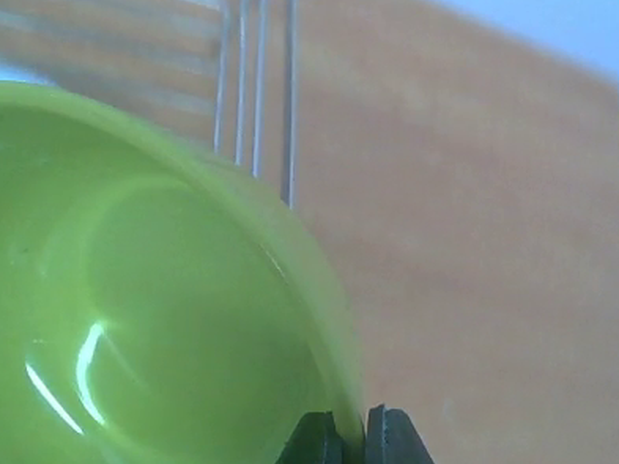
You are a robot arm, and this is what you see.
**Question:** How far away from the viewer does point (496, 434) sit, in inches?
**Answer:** It's 16.4 inches away.

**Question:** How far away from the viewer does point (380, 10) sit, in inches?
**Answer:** It's 21.0 inches away.

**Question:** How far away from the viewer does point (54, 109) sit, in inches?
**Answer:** It's 3.5 inches away.

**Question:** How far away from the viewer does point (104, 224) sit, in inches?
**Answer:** It's 5.5 inches away.

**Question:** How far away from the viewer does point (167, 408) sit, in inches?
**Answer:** It's 5.7 inches away.

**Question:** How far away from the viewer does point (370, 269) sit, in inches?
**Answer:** It's 16.8 inches away.

